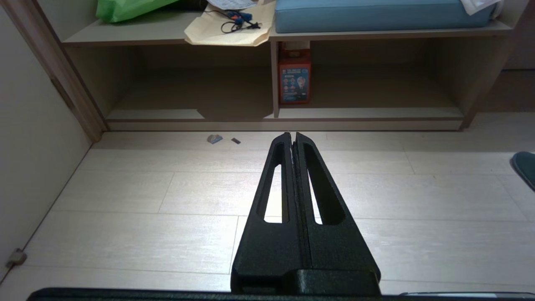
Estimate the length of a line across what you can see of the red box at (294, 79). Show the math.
Real size ≈ 23.1 cm
Opposite edges: (294, 50), (294, 103)
Size in pixels = 103 − 50 = 53 px
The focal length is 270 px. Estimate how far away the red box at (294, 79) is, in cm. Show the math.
Depth = focal length × real size ÷ size in pixels = 270 × 23.1 ÷ 53 = 117.7 cm
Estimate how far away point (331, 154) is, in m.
1.105
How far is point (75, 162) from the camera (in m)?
1.099
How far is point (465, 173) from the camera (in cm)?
100.1
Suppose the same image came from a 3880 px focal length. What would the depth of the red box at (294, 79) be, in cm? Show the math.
Depth = focal length × real size ÷ size in pixels = 3880 × 23.1 ÷ 53 = 1691.1 cm
